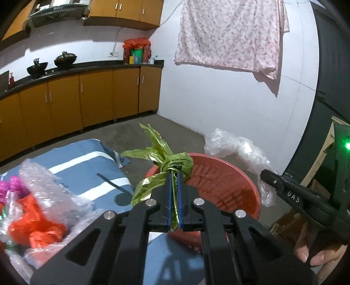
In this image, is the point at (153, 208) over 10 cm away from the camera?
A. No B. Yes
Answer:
A
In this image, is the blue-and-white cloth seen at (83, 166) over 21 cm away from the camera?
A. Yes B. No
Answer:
A
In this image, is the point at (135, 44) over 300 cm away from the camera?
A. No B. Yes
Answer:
A
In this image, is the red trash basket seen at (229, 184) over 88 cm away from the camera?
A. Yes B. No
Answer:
B
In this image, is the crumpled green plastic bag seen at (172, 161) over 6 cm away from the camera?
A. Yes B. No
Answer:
A
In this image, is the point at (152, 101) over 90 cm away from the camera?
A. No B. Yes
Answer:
B
